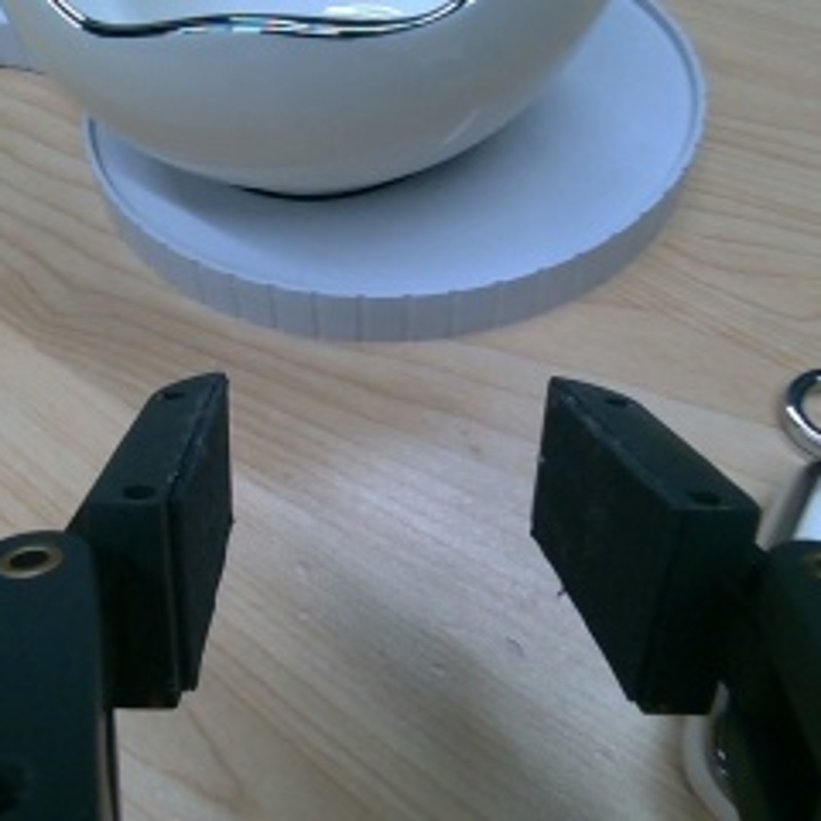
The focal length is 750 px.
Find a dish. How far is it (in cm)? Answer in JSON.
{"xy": [559, 224], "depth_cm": 17.0}
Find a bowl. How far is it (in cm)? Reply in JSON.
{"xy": [302, 87], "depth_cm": 12.6}
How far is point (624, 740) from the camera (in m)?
0.124
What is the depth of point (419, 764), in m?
0.124
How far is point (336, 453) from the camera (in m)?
0.158
